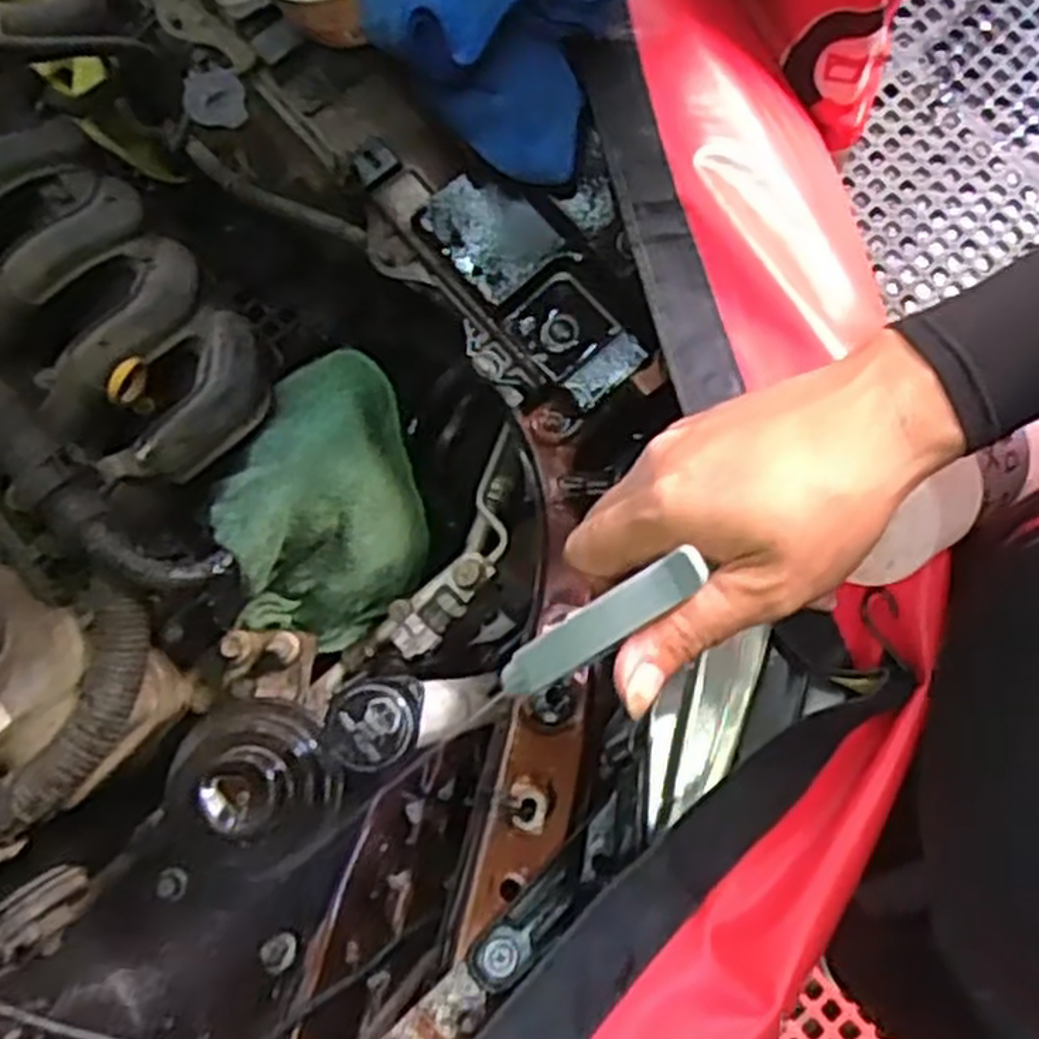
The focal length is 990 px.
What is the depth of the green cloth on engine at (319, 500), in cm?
69.7
